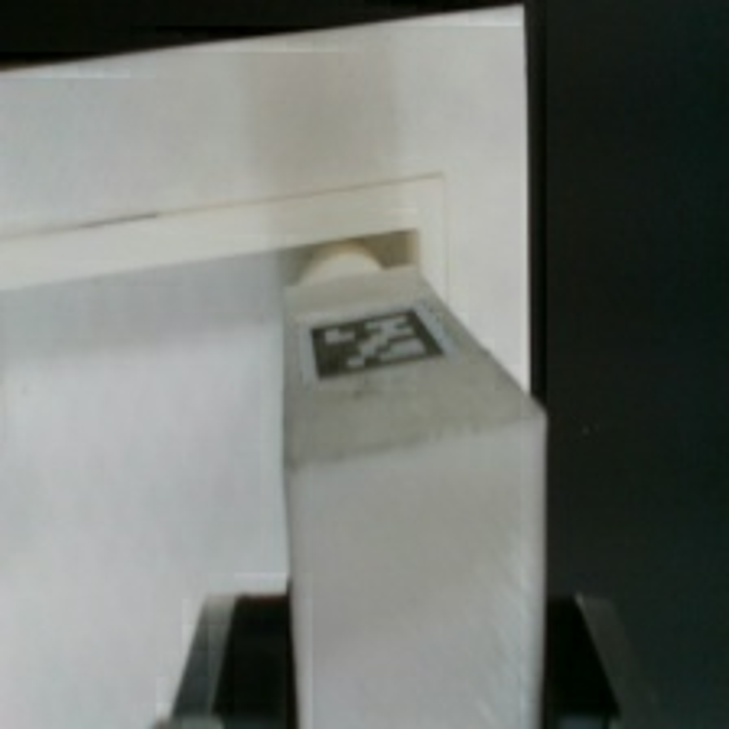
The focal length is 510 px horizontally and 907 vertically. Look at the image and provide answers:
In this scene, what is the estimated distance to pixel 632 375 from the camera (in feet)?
0.552

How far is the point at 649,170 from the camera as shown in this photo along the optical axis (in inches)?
6.31

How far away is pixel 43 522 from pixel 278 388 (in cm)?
7.4

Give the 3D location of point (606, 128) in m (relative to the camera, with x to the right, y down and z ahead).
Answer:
(0.072, -0.040, 0.157)

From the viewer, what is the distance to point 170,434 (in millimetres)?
155

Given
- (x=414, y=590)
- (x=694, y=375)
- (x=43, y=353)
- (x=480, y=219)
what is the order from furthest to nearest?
1. (x=694, y=375)
2. (x=43, y=353)
3. (x=480, y=219)
4. (x=414, y=590)

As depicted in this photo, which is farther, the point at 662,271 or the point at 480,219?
the point at 662,271

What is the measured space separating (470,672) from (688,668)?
0.158 meters

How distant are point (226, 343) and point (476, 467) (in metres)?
0.105

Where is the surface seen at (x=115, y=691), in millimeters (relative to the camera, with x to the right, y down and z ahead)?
(-81, 59, 164)

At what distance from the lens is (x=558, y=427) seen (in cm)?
16.8

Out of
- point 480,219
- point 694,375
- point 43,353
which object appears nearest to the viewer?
point 480,219

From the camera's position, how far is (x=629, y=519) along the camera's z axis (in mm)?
175

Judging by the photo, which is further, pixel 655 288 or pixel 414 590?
pixel 655 288

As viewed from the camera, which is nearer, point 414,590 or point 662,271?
point 414,590

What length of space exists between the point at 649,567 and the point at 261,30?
0.526 feet

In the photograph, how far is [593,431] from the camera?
0.170m

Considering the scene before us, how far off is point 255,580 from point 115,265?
0.070 m

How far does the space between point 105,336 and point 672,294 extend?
0.175 meters

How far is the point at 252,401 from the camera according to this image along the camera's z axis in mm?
156

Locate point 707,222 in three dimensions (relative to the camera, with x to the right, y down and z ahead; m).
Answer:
(0.108, -0.024, 0.164)

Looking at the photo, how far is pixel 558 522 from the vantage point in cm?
17.2

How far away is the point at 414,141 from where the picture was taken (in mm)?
125
